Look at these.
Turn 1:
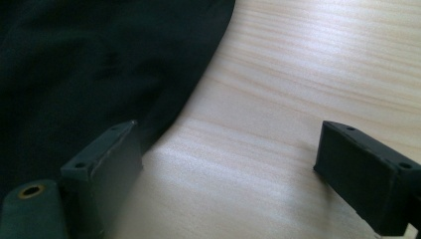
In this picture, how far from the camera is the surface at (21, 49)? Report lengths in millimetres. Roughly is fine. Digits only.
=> 135
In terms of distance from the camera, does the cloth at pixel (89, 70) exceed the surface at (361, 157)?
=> Yes
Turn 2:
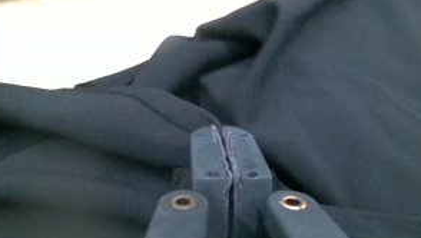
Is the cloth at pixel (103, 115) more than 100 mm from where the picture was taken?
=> Yes
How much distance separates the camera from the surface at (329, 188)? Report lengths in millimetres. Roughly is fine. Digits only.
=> 149
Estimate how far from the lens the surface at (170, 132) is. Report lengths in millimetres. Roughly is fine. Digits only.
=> 149
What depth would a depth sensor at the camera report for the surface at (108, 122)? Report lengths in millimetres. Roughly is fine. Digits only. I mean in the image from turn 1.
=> 115
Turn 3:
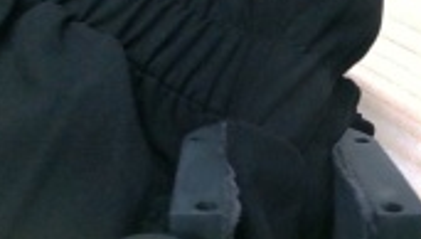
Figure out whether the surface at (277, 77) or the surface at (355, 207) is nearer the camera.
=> surface at (355, 207)
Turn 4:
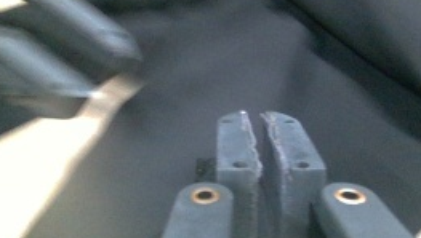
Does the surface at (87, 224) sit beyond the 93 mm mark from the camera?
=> Yes
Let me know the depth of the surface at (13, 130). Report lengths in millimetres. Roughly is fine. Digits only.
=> 193
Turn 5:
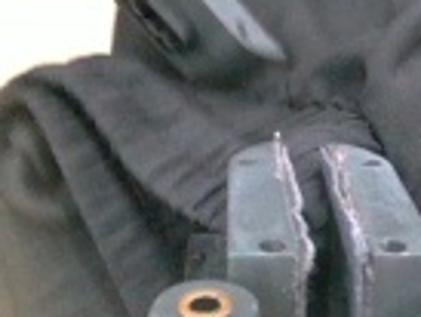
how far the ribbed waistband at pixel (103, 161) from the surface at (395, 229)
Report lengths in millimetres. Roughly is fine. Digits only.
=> 80
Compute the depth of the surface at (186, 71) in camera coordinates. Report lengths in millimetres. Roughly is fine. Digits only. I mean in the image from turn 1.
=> 136
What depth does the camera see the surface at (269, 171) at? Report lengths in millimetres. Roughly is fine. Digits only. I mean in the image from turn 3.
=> 93
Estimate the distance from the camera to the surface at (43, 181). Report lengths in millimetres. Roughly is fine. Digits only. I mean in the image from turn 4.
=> 172
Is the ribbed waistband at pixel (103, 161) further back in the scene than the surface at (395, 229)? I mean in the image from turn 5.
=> Yes
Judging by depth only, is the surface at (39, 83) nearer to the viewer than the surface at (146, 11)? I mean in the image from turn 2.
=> Yes
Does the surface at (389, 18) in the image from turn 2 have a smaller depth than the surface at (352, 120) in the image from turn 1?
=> No
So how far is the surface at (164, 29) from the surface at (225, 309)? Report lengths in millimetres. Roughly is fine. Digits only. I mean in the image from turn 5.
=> 95
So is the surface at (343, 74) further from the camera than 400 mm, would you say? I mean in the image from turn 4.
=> No
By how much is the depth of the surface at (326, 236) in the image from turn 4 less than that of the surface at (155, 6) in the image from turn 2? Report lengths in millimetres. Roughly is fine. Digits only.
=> 150
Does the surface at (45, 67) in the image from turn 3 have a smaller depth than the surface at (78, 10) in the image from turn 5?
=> Yes
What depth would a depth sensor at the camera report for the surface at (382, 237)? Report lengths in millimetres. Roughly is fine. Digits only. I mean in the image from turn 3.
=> 73
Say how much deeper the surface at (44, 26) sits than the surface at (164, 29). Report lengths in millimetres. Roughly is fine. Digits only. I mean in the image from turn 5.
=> 81
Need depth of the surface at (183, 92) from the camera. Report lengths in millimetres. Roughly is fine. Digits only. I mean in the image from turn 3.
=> 116
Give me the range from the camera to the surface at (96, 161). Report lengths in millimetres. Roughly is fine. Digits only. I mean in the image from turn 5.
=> 145
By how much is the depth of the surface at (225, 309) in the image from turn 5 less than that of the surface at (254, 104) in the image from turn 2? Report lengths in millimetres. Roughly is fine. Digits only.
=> 111
